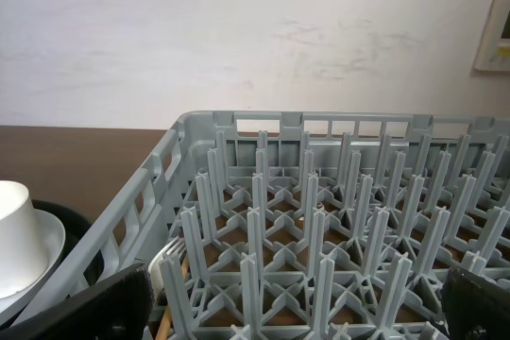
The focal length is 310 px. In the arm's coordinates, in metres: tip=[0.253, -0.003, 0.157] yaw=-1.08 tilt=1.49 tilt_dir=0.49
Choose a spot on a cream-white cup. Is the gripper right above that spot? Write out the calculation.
Cream-white cup: at (21, 248)
Going straight down, the gripper lands: below the picture
Gap right in the picture ≈ -0.219 m
Gap up in the picture ≈ 0.114 m
Picture right, in the arm's axes = (cos(yaw), sin(yaw)) = (cos(-1.08), sin(-1.08)) = (0.471, -0.882)
Picture up, in the arm's axes = (-sin(yaw), cos(yaw)) = (0.882, 0.471)
Move = gap right × picture right + gap up × picture up = -0.219 × (0.471, -0.882) + 0.114 × (0.882, 0.471) = (-0.003, 0.247) m
Goal = tip + move = (0.253, -0.003) + (-0.003, 0.247) = (0.250, 0.244) m
Distance to move = √((-0.003)² + 0.247²) = 0.247 m
Lined up (within 0.02 m)? 0.247 ≥ 0.02, so no
